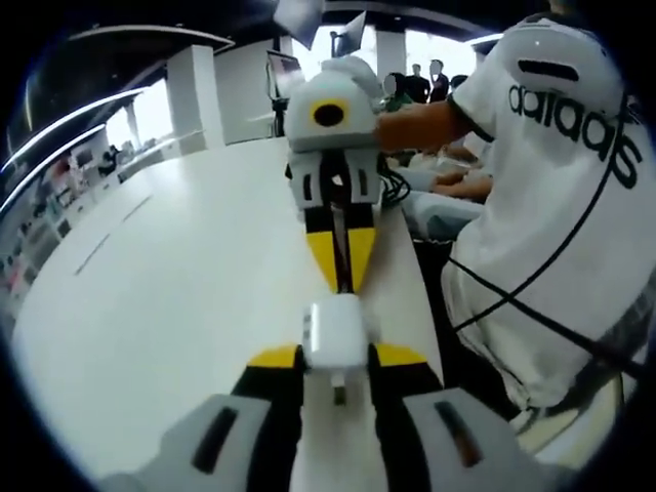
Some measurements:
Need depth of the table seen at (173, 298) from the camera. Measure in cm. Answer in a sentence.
The distance between the lens and the table seen at (173, 298) is 16.5 centimeters.
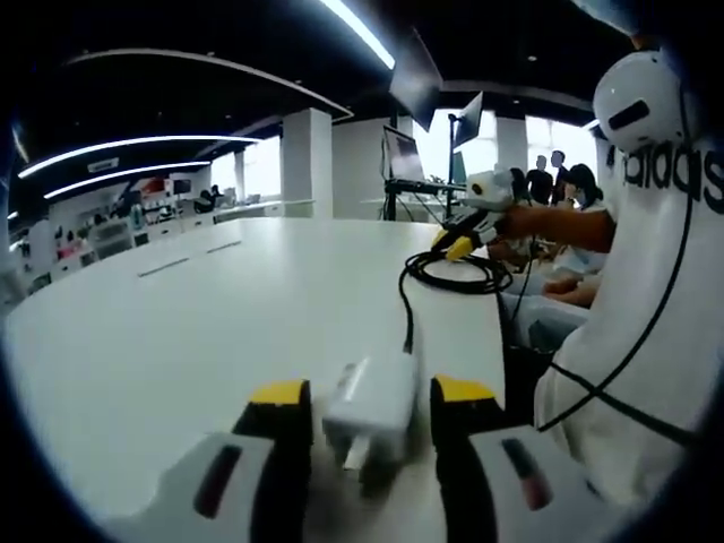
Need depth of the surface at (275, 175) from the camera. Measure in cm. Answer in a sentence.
The distance between the lens and the surface at (275, 175) is 510.4 centimeters.
